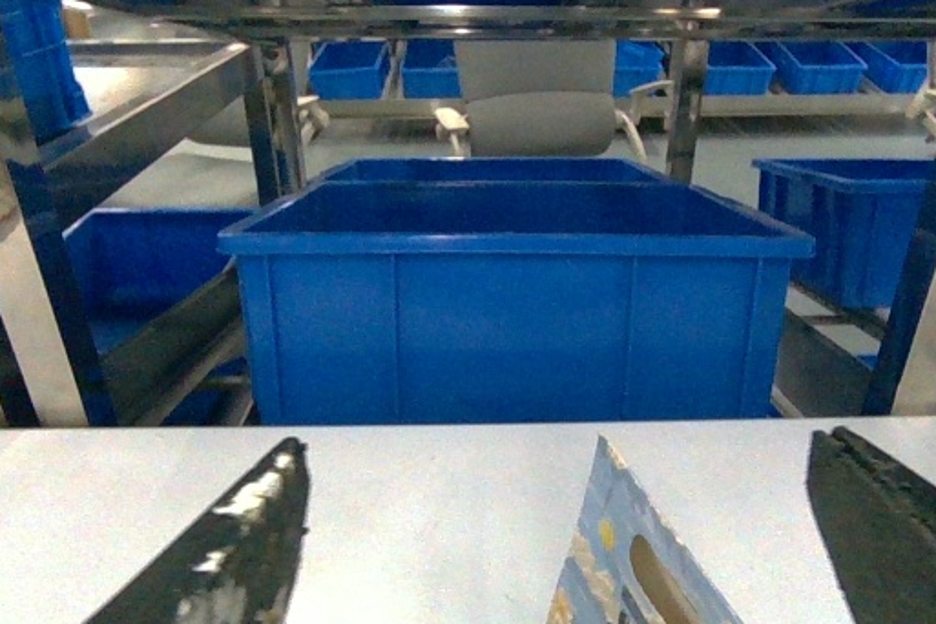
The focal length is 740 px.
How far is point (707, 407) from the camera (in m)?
0.634
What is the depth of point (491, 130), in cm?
178.5
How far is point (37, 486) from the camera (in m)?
0.495
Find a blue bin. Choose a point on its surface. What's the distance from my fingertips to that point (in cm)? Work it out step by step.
Where the fingertips would meet: at (566, 463), depth ≈ 10.0 cm
Blue bin: at (420, 301), depth ≈ 59.5 cm
Forward = object depth − fingertip depth = 59.5 − 10.0 = 49.5 cm
Right of the fingertips ≈ -7.5 cm
Down from the fingertips ≈ -1.9 cm
Straight-line distance = √(forward² + right² + down²) = √(49.5² + (-7.5)² + (-1.9)²) = 50.1 cm
